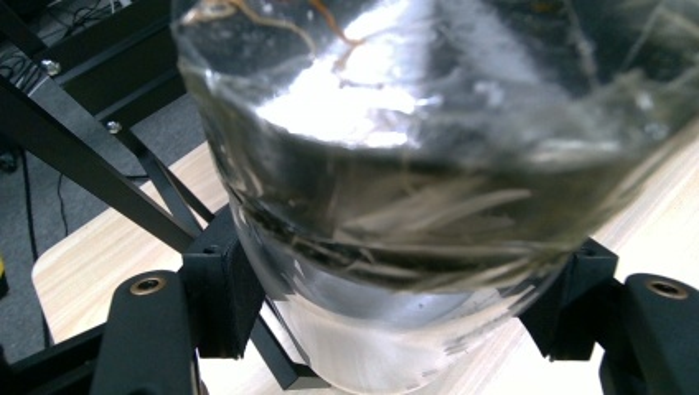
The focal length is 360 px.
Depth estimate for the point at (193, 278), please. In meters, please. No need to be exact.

0.07

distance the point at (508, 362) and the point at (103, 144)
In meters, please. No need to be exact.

1.39

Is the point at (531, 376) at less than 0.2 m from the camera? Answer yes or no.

No

